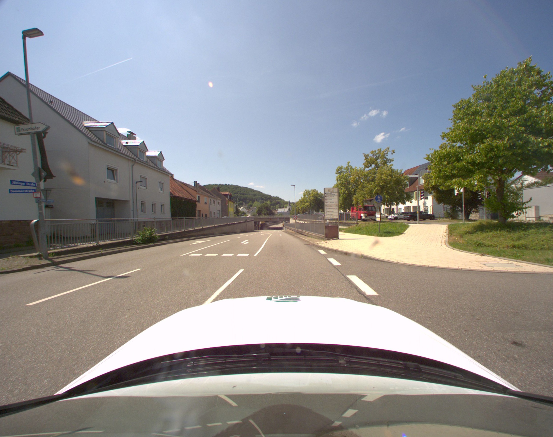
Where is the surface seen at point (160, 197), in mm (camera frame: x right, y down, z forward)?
(-15912, -2649, 27494)

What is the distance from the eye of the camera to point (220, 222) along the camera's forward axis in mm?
33935

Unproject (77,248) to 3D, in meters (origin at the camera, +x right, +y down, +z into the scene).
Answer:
(-9.37, 1.41, 9.57)

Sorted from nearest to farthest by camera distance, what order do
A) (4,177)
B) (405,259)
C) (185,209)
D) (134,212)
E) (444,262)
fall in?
1. (444,262)
2. (405,259)
3. (4,177)
4. (134,212)
5. (185,209)

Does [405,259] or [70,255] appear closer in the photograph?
[405,259]

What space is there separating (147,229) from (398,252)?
1537cm

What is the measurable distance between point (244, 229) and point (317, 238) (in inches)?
1668

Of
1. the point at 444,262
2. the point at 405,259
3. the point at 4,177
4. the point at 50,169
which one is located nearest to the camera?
the point at 444,262

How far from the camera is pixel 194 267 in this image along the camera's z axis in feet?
22.9

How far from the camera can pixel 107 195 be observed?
18.4m

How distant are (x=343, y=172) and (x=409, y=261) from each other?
29.5 m

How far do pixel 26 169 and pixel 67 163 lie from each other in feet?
15.2

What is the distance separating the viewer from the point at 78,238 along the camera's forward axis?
968 cm

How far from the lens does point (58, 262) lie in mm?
7606

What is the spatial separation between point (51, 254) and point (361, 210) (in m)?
28.6

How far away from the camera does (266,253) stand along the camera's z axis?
10.4 m

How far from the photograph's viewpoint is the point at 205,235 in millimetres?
25580

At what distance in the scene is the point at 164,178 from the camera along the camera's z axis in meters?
28.6

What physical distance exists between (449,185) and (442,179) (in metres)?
0.82

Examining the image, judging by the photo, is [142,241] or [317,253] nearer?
[317,253]

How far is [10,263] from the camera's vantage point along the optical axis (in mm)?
6914

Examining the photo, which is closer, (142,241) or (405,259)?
(405,259)

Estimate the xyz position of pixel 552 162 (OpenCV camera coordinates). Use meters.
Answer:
(11.22, -2.21, 8.53)
